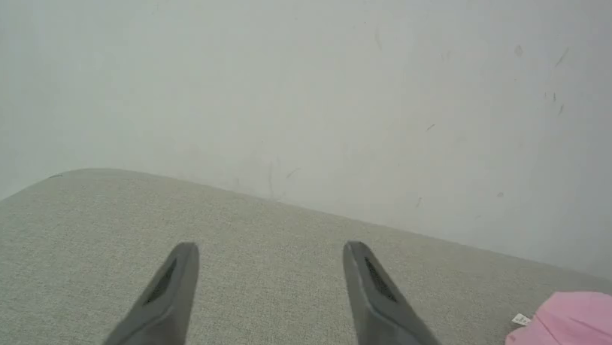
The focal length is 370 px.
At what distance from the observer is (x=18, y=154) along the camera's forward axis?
2.236ft

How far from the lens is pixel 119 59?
1.984ft

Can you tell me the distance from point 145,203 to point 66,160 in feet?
1.234

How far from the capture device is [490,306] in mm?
359

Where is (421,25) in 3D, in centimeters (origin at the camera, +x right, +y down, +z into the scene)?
(16.4, -20.9, 56.1)

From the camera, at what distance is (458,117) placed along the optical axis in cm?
60.3

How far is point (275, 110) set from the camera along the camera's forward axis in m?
0.618

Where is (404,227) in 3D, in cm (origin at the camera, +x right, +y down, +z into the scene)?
(17.5, 9.9, 67.7)

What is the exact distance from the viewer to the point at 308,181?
660 millimetres

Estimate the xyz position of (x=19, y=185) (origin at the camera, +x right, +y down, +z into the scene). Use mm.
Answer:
(-577, 25, 706)

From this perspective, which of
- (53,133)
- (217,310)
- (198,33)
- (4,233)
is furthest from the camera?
(53,133)

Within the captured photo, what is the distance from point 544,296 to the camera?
1.336ft

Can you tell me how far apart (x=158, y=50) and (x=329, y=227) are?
400mm

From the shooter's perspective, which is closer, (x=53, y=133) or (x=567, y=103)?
(x=567, y=103)

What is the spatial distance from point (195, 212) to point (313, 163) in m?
0.271

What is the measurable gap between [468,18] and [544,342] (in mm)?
451

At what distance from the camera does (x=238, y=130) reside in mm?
635

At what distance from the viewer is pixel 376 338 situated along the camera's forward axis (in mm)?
78

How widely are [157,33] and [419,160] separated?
0.468 meters

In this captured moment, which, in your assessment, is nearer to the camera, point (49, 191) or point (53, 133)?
point (49, 191)

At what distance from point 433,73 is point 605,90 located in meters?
0.254

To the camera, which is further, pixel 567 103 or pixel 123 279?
pixel 567 103

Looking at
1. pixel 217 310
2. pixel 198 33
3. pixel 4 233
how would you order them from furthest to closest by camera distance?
pixel 198 33 → pixel 4 233 → pixel 217 310
